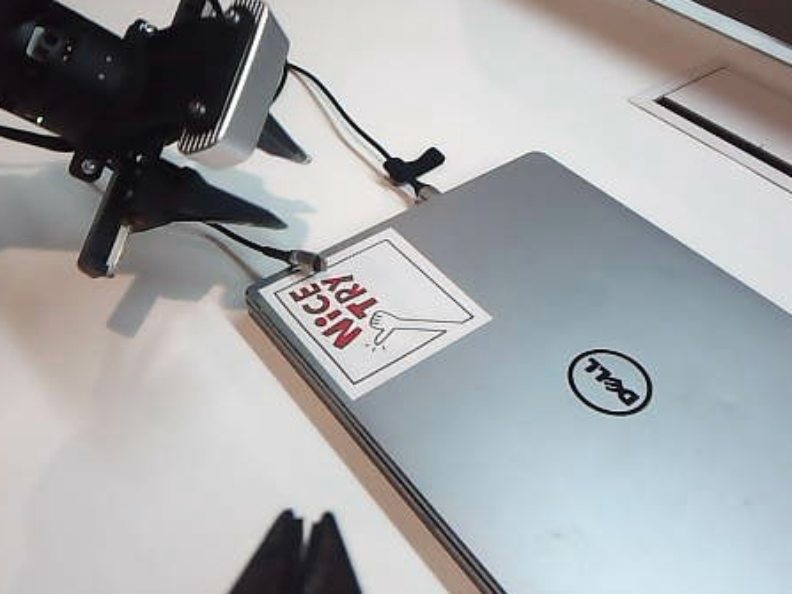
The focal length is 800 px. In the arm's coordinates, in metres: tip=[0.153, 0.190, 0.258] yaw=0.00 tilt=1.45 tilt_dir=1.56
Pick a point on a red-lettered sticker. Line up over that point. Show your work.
Red-lettered sticker: at (362, 312)
Spot straight below the gripper: below the picture
Gap right in the picture: about 0.007 m
Gap up in the picture: about 0.255 m
Picture right, in the arm's axes = (cos(yaw), sin(yaw)) = (cos(0.00), sin(0.00)) = (1.000, 0.000)
Picture up, in the arm's axes = (-sin(yaw), cos(yaw)) = (0.000, 1.000)
Move = gap right * picture right + gap up * picture up = 0.007 * (1.000, 0.000) + 0.255 * (0.000, 1.000) = (0.007, 0.255) m
New position = tip + move = (0.153, 0.190) + (0.007, 0.255) = (0.160, 0.445) m
Length of the move = sqrt(0.007^2 + 0.255^2) = 0.255 m
Lined up to begin with (within 0.02 m)? 0.255 >= 0.02, so no
